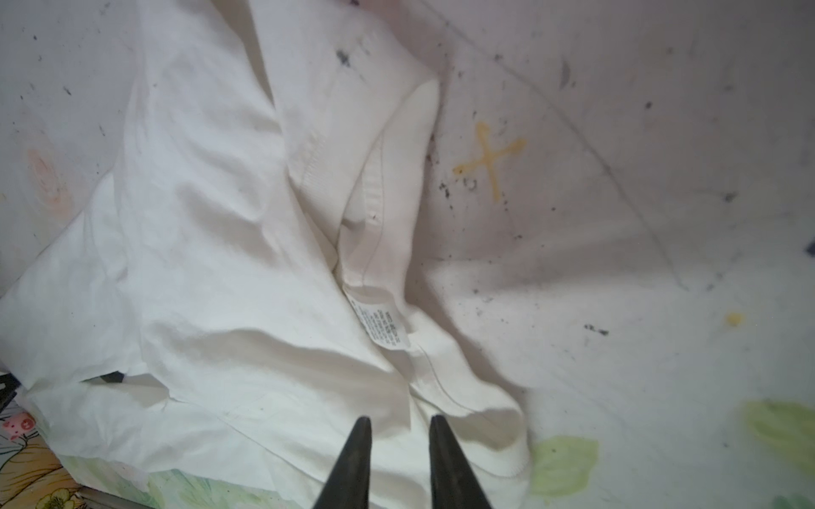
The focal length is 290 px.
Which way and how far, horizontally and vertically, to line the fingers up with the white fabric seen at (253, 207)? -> Left 6.2 cm and up 5.4 cm
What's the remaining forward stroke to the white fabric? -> Approximately 6.1 cm
